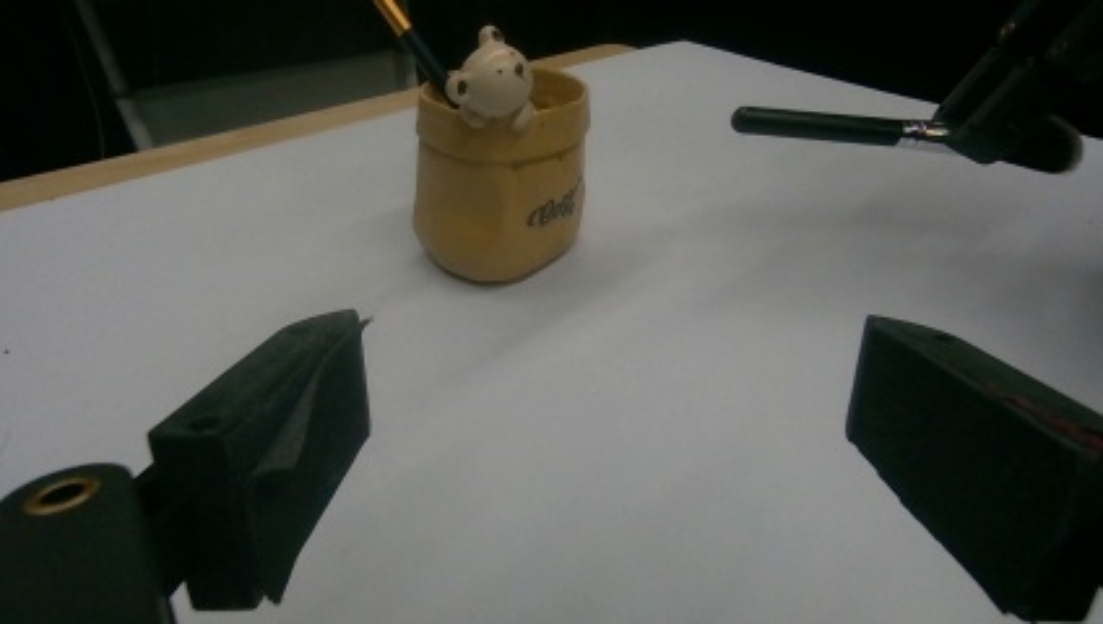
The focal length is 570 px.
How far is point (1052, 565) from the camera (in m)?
0.06
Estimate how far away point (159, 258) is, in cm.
27.2
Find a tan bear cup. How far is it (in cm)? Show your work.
Location: (500, 198)
Edges: (418, 172), (584, 177)
Size in the image = sqrt((584 - 418)^2 + (177 - 172)^2) = 166 px
Physical size ≈ 7.5 cm
Depth = focal length * physical size / size in the image = 570 * 7.5 / 166 = 25.8 cm
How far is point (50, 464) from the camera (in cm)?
17.9
